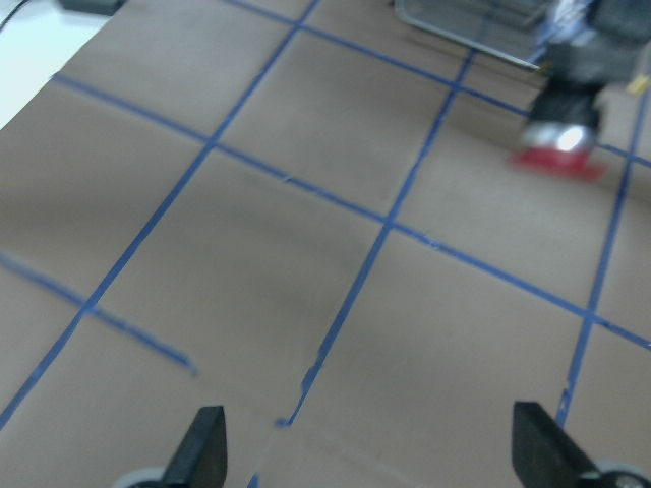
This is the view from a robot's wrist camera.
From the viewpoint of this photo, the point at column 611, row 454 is 0.455 meters away.
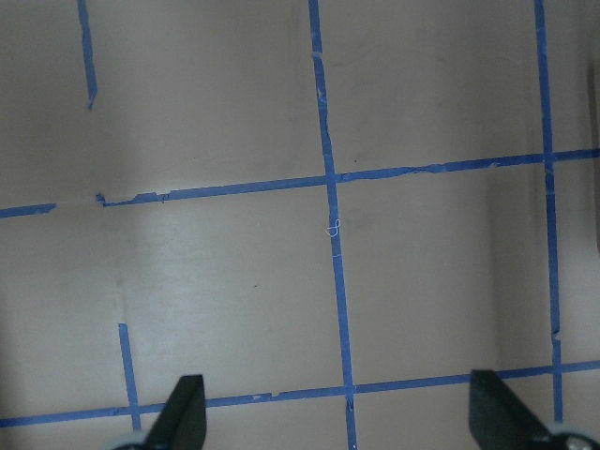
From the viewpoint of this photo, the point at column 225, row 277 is 0.484 meters away.
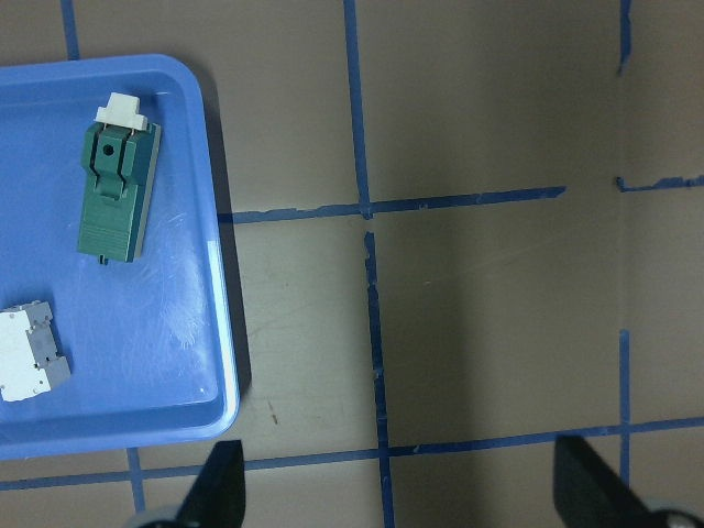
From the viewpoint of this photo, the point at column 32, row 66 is 0.411 meters away.
